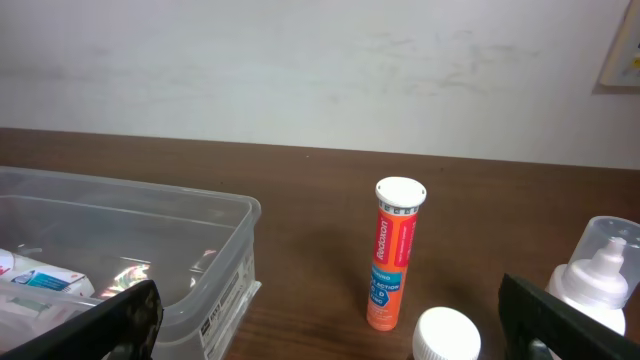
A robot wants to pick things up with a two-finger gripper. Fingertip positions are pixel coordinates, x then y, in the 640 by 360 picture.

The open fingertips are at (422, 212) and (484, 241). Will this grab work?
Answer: No

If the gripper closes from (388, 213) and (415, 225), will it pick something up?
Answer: No

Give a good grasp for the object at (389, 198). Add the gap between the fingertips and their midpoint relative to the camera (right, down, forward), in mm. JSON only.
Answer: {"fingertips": [[358, 216], [435, 230]], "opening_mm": 56, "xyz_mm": [57, 32, 236]}

